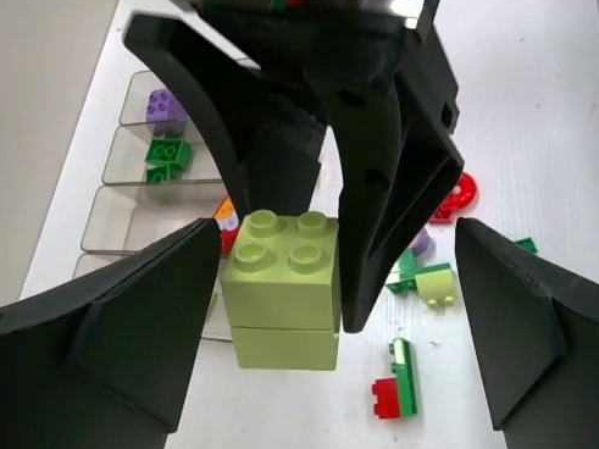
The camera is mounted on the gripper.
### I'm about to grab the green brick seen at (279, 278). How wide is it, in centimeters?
3.2

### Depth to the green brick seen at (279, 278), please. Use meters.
0.134

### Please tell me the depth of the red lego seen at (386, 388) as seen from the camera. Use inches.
16.0

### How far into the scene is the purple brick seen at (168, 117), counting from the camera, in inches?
23.4

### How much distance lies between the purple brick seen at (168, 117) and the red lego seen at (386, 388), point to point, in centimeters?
40.8

